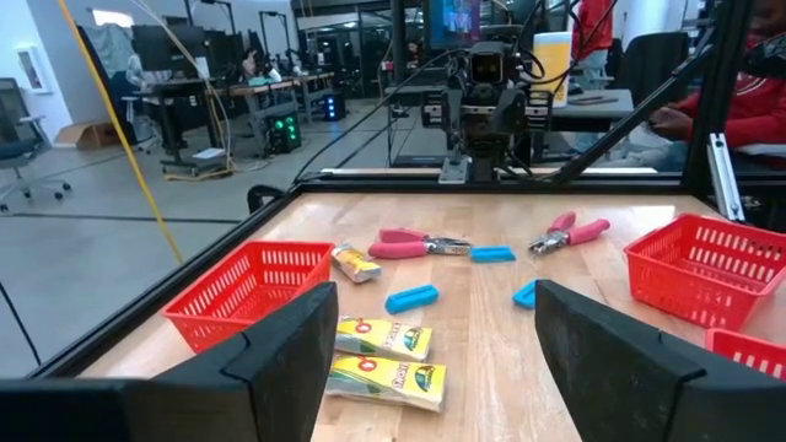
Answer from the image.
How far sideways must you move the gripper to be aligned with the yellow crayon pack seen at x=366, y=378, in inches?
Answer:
Left 1.3 in
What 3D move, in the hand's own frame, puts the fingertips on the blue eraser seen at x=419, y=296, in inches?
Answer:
Right 0.5 in; down 6.3 in; forward 10.9 in
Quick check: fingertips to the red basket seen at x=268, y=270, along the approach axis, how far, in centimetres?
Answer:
Approx. 32.3 cm
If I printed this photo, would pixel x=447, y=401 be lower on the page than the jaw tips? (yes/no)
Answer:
Yes
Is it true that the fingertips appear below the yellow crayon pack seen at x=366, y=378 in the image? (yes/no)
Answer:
No
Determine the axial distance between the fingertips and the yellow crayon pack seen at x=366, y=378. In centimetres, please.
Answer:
Approx. 14.9 cm
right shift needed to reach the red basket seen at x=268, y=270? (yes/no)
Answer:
No
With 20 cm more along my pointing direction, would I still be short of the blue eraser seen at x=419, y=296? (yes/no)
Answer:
Yes
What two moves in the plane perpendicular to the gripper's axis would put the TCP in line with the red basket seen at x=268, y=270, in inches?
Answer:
Left 6.4 in; down 6.0 in
